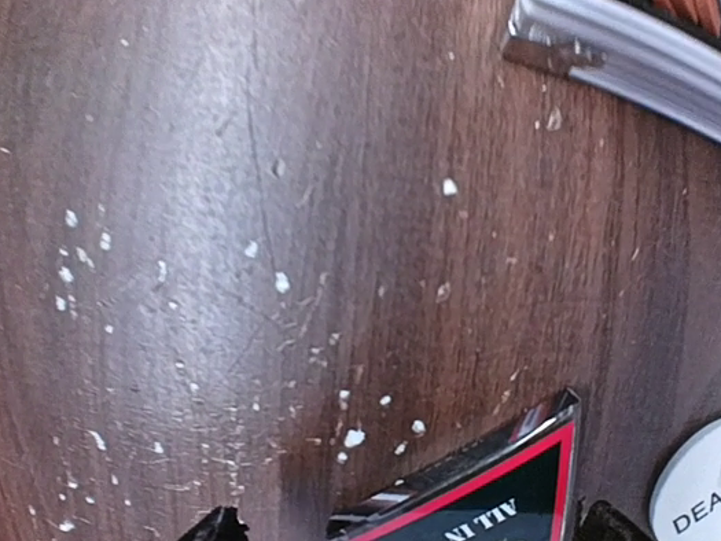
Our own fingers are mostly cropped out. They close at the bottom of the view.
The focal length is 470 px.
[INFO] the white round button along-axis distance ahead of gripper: 0.4 inches
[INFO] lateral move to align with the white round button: 3.5 inches right
